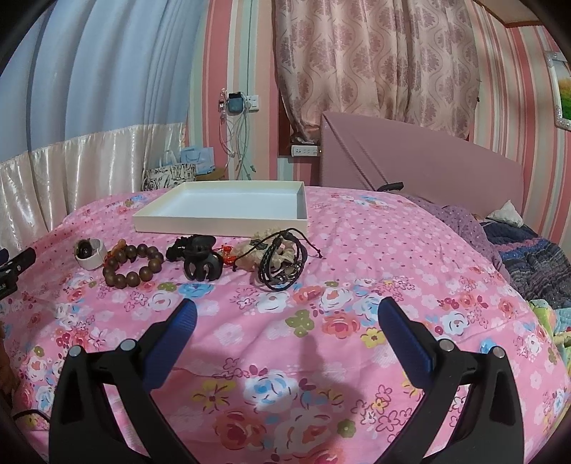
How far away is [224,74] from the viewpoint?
37.99 inches

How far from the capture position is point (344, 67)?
92.8 centimetres

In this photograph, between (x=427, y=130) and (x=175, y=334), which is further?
(x=427, y=130)

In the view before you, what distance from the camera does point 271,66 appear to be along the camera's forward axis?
0.947 metres

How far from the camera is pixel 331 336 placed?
0.588 ft

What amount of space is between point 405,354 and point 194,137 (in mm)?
1366

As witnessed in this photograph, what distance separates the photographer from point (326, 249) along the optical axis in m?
0.316

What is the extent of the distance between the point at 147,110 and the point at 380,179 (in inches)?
46.48

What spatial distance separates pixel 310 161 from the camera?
1.202 meters

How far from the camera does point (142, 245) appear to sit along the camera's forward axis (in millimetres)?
281

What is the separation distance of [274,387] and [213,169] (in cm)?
115.2

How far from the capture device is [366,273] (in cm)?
26.5

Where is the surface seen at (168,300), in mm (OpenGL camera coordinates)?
(-130, -74, -211)

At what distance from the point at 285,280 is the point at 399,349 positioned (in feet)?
0.562

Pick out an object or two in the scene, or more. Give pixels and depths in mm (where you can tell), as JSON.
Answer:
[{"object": "black braided cord bracelet", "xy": [282, 264]}, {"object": "beige scrunchie", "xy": [250, 255], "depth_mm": 249}, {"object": "pale strap", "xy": [89, 252]}, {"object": "pink headboard", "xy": [428, 168], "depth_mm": 1081}, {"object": "empty white tray", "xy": [221, 225], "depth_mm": 343}, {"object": "brown wooden bead bracelet", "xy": [132, 266]}]

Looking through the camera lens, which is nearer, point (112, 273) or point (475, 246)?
point (112, 273)

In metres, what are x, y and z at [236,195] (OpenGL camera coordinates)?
(-0.127, 0.100, -0.544)

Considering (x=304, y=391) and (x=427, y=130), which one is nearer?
(x=304, y=391)
